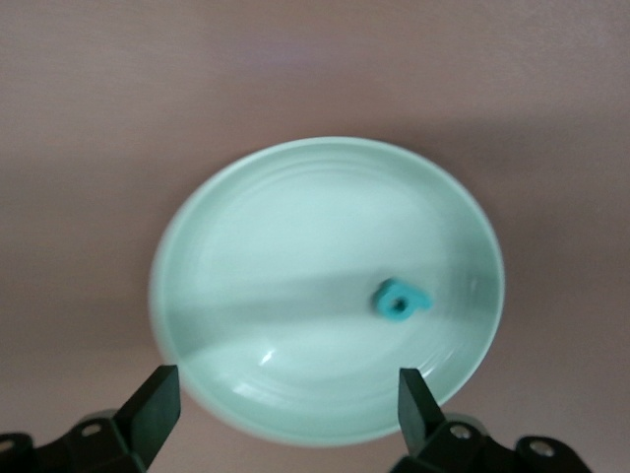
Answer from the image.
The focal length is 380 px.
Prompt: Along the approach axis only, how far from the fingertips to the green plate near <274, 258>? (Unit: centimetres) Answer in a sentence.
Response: Along the gripper's pointing direction, the green plate near <274, 258> lies ahead of the fingertips by 6.8 cm.

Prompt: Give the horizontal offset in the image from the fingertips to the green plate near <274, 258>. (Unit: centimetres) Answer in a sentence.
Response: To line the gripper up with the green plate near <274, 258>, it needs to move 1.4 cm left.

